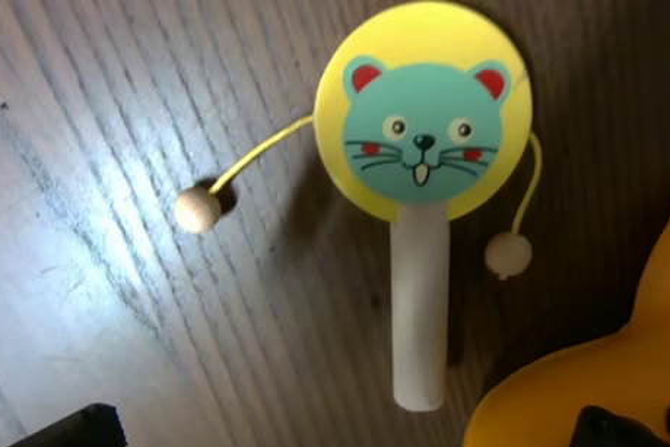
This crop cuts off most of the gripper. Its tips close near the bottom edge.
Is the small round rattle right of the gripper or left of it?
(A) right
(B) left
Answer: A
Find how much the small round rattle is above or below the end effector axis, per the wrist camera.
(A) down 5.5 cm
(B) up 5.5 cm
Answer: B
